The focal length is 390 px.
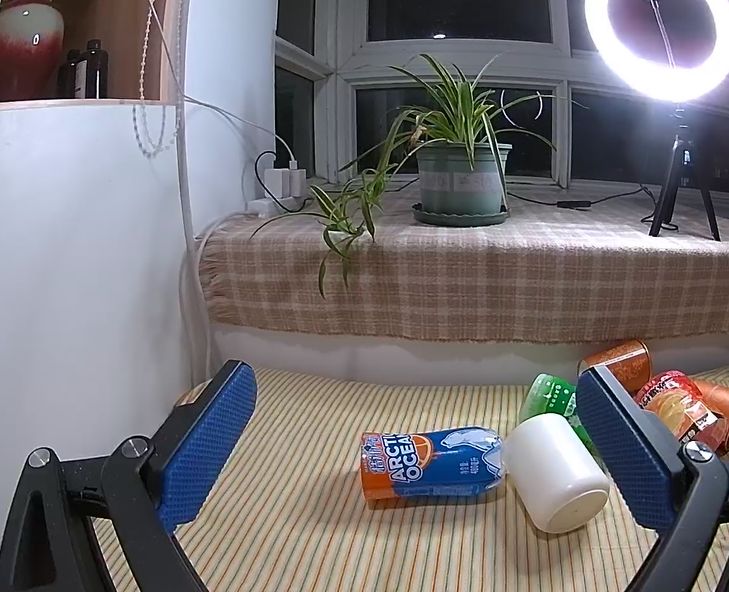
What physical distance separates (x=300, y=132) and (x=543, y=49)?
2.576 ft

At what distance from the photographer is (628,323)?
1.400ft

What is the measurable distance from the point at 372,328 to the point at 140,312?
309 mm

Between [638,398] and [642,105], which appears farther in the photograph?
[642,105]

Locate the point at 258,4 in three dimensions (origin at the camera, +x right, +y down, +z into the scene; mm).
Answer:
(-227, -549, 579)

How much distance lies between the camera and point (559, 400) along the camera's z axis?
35.7cm

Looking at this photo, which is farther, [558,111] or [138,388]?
[558,111]

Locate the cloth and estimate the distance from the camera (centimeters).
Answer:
(298, 540), 29.0 centimeters

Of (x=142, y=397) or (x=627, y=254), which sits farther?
(x=142, y=397)

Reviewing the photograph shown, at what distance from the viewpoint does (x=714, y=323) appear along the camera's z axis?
39.3 centimetres

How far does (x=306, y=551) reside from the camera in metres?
0.278

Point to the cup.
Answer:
(557, 474)

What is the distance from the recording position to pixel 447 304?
1.559 ft

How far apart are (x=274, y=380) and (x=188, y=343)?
143 millimetres

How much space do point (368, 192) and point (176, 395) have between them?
39.7 cm

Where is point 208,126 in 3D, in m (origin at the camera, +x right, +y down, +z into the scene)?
(-0.251, -0.255, 0.535)

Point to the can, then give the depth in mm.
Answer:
(430, 464), 306 mm

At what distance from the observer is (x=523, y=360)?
1.581 ft

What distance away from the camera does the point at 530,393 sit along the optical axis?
0.377m

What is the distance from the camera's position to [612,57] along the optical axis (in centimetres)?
40.5
